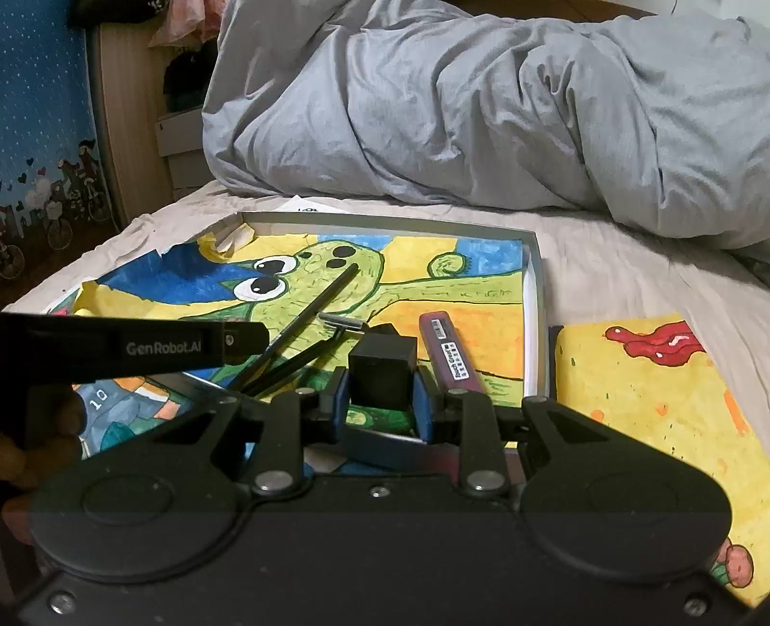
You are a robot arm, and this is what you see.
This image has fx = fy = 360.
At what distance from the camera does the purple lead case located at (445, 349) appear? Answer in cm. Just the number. 21.3
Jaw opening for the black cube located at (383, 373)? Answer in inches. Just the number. 1.0
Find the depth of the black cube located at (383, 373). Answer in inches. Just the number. 5.7
